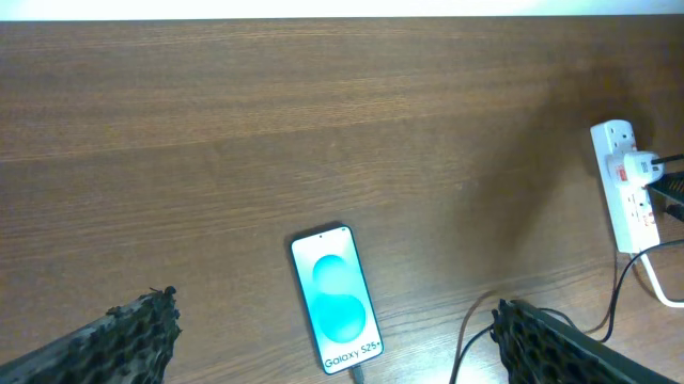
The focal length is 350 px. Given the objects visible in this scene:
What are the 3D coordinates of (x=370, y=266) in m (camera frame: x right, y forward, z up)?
(0.034, 0.426, -0.090)

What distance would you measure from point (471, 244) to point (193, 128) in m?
0.380

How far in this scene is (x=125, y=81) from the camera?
0.378 metres

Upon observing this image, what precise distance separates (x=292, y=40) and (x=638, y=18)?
2.109 ft

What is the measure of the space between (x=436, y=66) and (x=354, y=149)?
0.180 metres

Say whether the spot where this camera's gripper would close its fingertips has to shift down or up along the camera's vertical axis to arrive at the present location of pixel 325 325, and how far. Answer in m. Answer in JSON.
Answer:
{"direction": "down", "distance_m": 0.117}

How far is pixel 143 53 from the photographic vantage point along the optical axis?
0.386 metres

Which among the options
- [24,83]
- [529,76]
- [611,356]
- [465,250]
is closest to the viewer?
[611,356]

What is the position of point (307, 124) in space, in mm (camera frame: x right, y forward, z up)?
(-44, 429, 85)

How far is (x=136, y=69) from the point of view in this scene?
0.382m

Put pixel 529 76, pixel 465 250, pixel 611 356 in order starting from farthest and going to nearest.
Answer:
pixel 529 76 > pixel 465 250 > pixel 611 356

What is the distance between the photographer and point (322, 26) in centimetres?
45.1

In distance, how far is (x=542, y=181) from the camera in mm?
517

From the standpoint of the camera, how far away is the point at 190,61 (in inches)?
15.74

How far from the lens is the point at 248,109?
411mm

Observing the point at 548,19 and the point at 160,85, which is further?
the point at 548,19

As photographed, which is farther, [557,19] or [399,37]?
[557,19]

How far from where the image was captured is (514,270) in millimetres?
482

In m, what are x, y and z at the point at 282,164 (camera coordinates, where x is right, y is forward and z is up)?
(-0.071, 0.413, 0.034)

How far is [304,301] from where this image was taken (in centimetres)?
39.9

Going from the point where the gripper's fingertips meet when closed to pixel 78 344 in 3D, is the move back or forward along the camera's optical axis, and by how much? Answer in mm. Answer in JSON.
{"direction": "back", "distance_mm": 35}

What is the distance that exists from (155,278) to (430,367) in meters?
0.337

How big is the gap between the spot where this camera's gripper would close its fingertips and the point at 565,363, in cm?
5.4

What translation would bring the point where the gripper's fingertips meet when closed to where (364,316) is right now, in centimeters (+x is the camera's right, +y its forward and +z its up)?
(2.7, 31.0, -11.0)

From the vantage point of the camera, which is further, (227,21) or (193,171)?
(227,21)

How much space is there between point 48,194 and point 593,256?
70.9 centimetres

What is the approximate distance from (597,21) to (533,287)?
0.477 m
